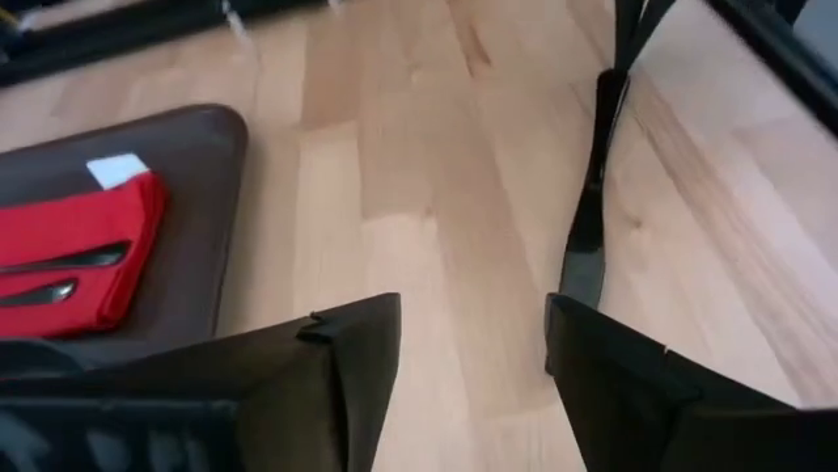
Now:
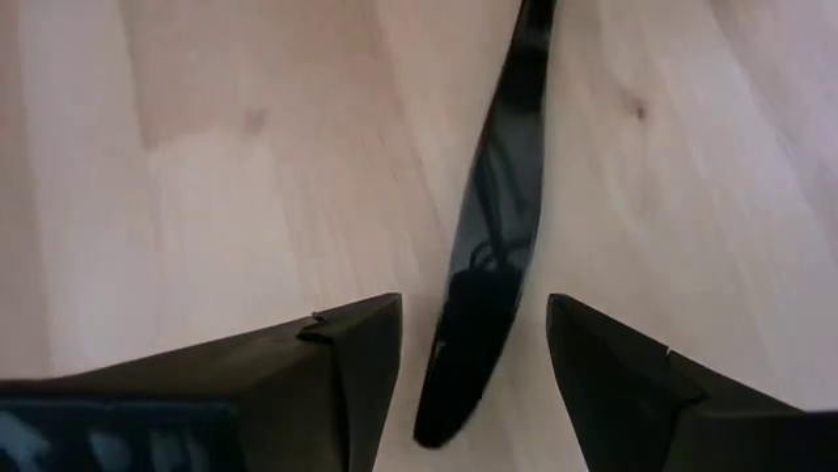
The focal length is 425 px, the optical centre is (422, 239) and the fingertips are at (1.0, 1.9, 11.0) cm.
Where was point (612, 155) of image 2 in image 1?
[624, 249]
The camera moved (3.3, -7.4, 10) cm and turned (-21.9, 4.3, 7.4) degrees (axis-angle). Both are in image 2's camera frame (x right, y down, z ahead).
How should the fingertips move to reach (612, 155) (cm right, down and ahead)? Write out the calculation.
Match in image 1: (624, 249)
Lens distortion: small
Without the rotation = (624, 249) rotated by (21.9, -4.3, -7.4) degrees = (589, 56)
Disparity in y = 56 - 155 = -99 px
Pixels from centre = 56 - 239 = -183 px
Depth = (focal length * move down - pixels from centre * move ahead) / disparity = (425 * (-7.4) - (-183) * 10) / (-99) = (-3145 - (-1830)) / (-99) = -1315 / (-99) = 13.3 cm
Right of the camera = (x - centre x) * depth / focal length = (612 - 422) * 13.3 / 425 = 5.9 cm
Down from the camera = (y - centre y) * depth / focal length = (155 - 239) * 13.3 / 425 = -2.6 cm
Offset = (right, down, depth) - fingertips = (5.9, -2.6, 13.3) - (1.0, 1.9, 11.0) = (4.9, -4.5, 2.3) cm
Between the fingers? no
